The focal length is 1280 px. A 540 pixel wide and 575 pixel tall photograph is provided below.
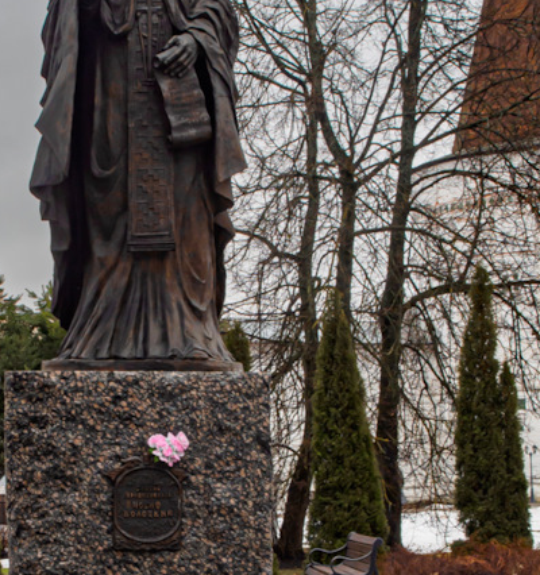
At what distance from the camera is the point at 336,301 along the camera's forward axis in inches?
612

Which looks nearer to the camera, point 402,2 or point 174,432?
point 174,432

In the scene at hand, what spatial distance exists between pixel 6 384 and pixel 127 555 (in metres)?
0.85

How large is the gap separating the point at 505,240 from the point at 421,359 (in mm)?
1937

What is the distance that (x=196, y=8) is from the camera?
578cm

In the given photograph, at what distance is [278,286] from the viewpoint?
17.4m

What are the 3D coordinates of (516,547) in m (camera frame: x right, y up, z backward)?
(2.87, -3.04, -15.33)

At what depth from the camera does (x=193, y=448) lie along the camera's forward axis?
515 centimetres

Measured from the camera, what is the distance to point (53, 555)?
502cm

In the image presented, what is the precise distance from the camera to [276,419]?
17878 mm

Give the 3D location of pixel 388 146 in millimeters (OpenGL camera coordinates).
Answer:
(1593, 1919, -17501)

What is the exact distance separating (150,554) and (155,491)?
0.24 metres

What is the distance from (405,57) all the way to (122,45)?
12.1 m

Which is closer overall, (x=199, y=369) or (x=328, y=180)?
(x=199, y=369)

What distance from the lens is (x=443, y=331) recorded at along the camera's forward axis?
72.8ft

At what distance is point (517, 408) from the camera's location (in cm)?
1646

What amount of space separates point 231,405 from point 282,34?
1280 centimetres

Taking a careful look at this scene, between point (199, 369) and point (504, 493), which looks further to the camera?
point (504, 493)

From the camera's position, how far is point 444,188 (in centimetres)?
2740

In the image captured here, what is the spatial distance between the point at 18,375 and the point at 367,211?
40.6ft

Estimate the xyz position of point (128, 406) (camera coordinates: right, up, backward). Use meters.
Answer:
(-0.57, -0.48, -5.14)
